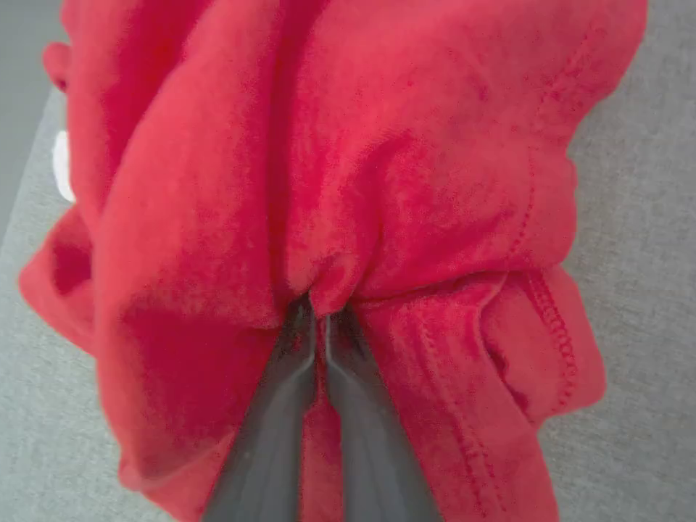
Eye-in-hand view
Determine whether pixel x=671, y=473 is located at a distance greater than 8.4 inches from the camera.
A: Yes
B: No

B: No

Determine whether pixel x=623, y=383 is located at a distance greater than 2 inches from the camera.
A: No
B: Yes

B: Yes

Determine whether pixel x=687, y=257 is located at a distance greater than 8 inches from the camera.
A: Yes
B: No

B: No

